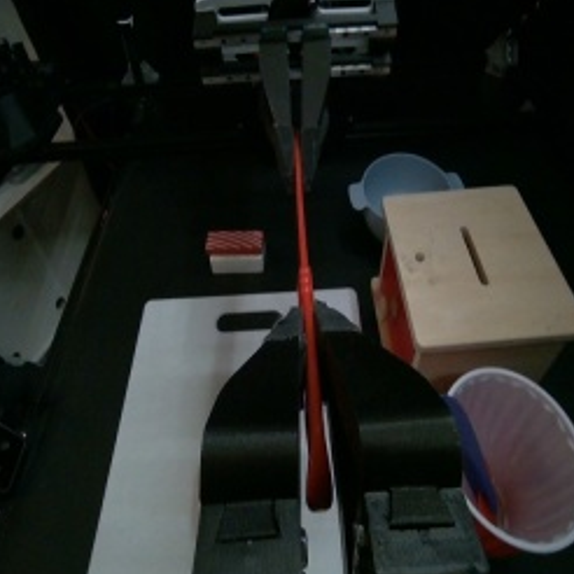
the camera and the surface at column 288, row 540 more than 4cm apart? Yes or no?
Yes.
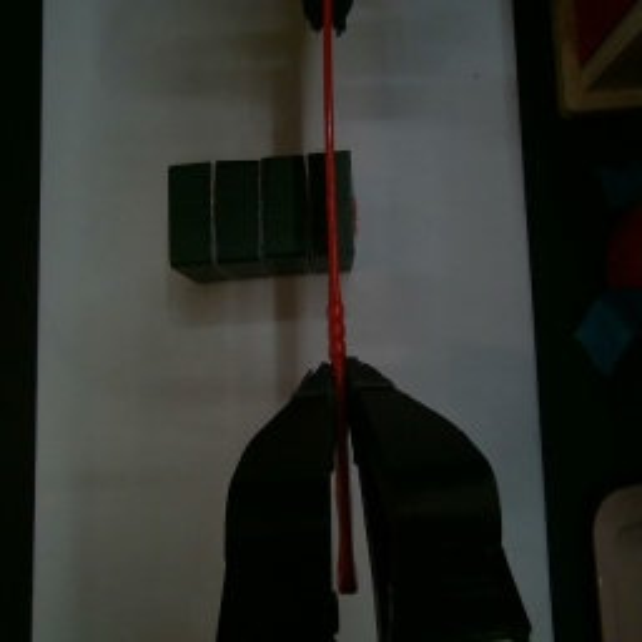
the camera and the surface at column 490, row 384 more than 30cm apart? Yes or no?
No.
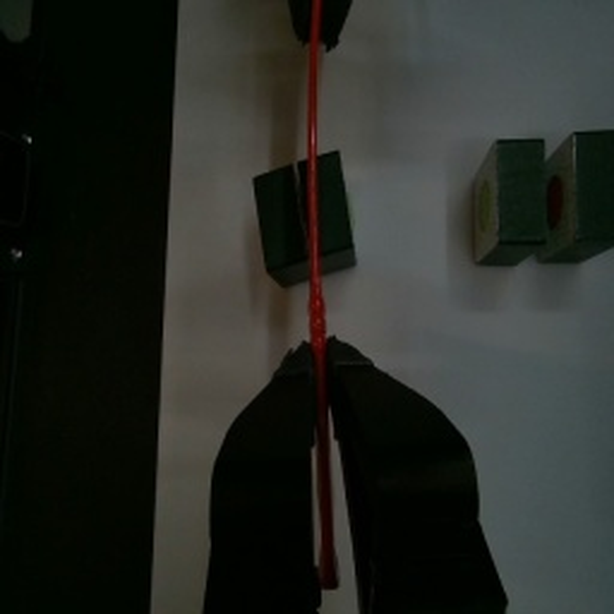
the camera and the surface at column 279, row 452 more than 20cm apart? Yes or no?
No.
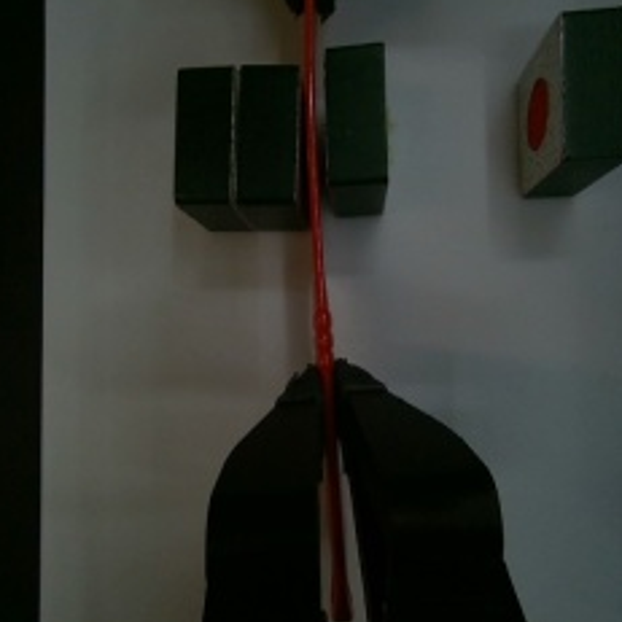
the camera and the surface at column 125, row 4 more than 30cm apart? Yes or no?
No.
